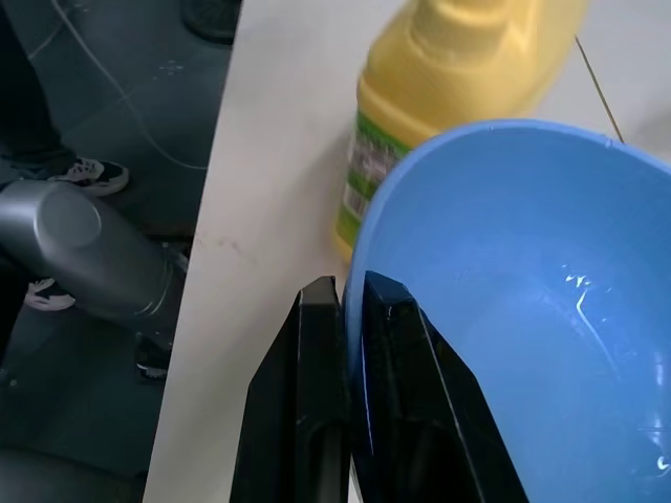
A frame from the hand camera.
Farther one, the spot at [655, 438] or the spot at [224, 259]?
The spot at [224, 259].

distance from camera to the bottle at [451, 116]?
About 0.151 m.

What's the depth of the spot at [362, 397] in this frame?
About 0.071 m.

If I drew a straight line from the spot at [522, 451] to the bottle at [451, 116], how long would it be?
About 0.115 m.

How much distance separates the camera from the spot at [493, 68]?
About 0.139 m.

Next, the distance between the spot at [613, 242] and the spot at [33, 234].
About 0.410 m.

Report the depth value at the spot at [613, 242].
About 0.138 m.

